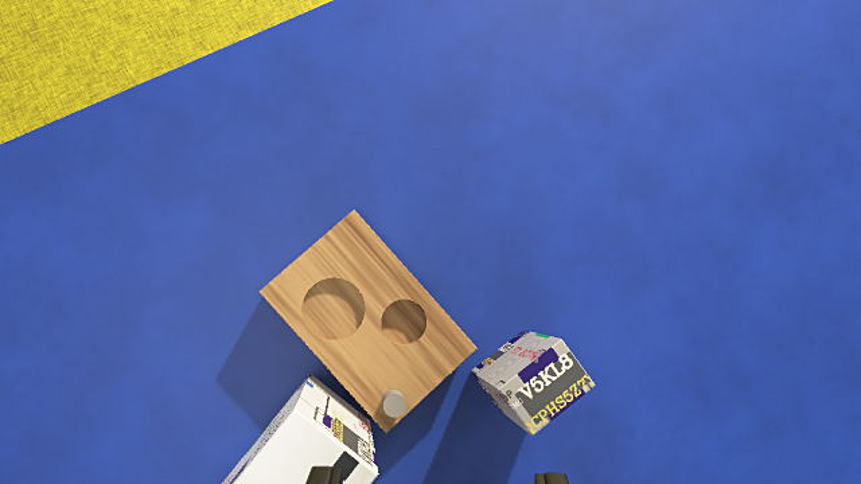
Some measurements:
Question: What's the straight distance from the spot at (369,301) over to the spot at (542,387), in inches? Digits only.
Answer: 5

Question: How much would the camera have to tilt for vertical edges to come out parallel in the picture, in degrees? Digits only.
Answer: 82

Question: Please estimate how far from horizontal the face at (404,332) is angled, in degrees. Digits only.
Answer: 0

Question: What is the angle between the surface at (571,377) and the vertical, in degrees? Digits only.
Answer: 90

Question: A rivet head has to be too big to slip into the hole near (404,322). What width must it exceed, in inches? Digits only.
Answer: 1

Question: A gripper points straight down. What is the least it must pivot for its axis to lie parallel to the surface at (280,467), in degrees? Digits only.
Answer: 90

